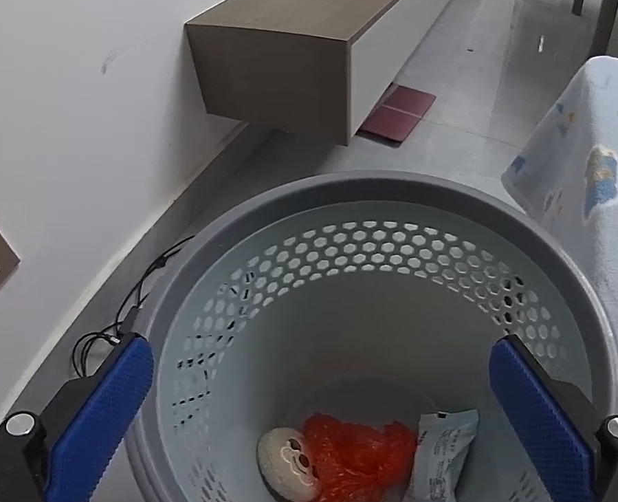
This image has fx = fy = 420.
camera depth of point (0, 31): 37.0 centimetres
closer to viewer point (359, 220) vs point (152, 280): point (359, 220)
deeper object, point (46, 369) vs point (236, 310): point (46, 369)
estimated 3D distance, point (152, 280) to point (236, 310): 55.7 centimetres
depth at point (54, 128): 50.9 centimetres
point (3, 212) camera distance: 47.4 centimetres
